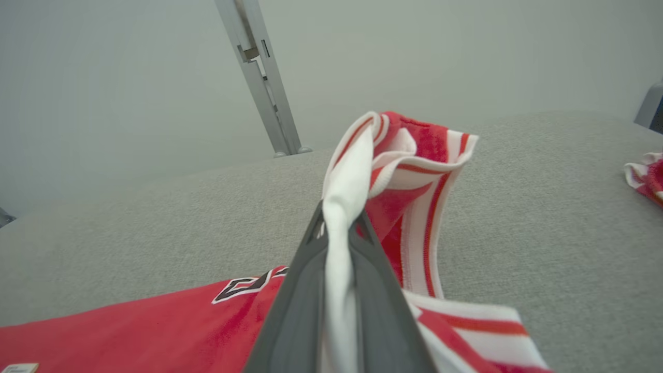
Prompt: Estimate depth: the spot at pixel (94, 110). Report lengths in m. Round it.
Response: 0.61 meters.

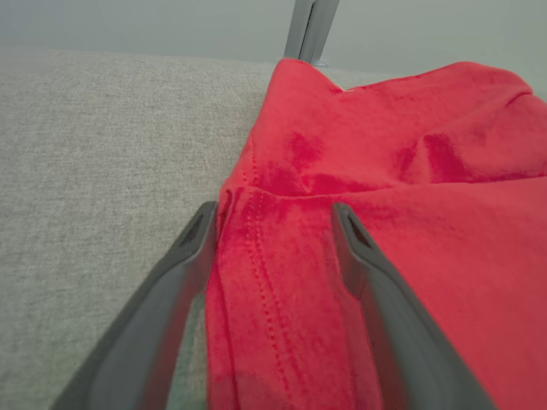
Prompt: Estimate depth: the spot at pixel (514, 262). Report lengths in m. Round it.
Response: 0.11 meters.

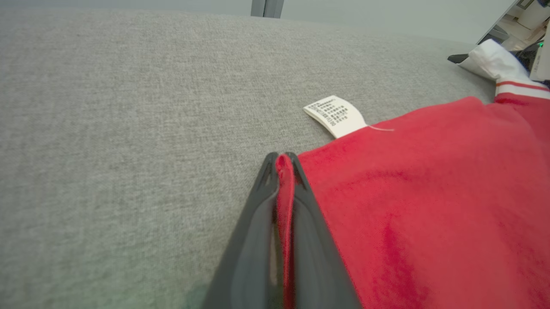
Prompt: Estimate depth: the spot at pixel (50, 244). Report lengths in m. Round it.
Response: 0.06 meters.

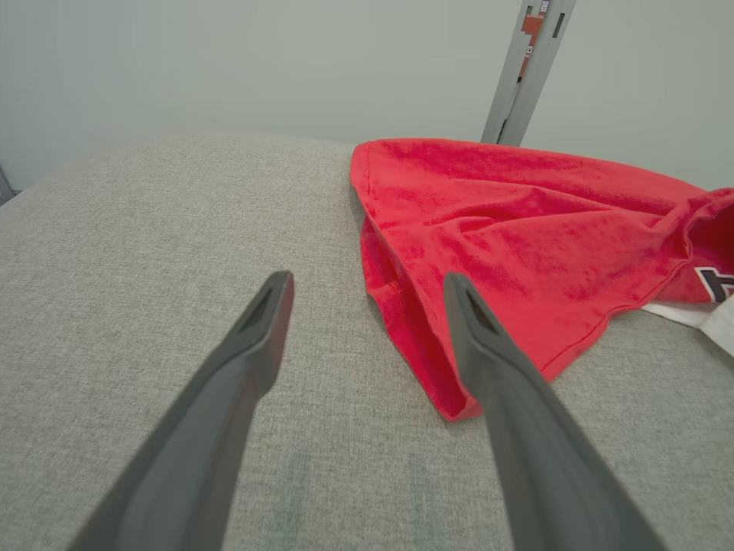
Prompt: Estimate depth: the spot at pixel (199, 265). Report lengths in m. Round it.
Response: 0.23 meters.

